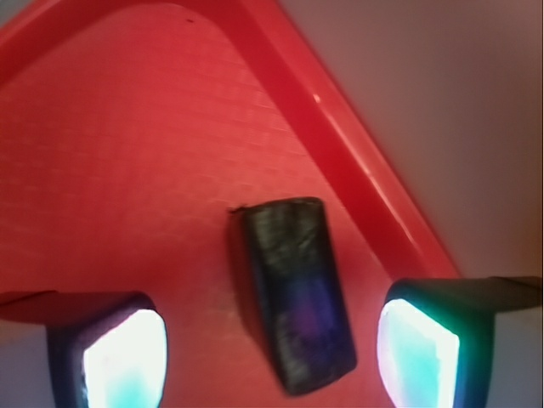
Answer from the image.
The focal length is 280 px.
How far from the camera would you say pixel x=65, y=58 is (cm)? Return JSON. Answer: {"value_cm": 10.9}
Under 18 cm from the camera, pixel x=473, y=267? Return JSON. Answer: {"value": true}
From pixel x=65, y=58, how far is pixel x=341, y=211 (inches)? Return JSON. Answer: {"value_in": 5.3}
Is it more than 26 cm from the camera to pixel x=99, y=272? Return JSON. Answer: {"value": false}
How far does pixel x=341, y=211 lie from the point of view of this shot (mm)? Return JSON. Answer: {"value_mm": 124}
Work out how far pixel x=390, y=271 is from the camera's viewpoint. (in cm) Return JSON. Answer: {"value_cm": 12.4}
